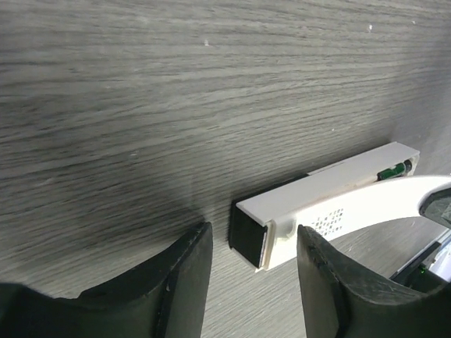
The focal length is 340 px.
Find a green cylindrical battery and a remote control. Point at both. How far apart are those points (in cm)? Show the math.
Green cylindrical battery: at (394, 169), depth ~ 20.9 cm
Remote control: at (317, 196), depth ~ 16.3 cm
Difference in the image plane ~ 5.8 cm
Depth difference = 20.9 - 16.3 = 4.6 cm
Straight-line distance = sqrt(difference in the image plane**2 + depth difference**2) = sqrt(5.8**2 + 4.6**2) = 7.4 cm
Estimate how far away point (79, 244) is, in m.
0.11
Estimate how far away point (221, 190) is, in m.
0.15
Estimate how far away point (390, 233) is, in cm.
36.3
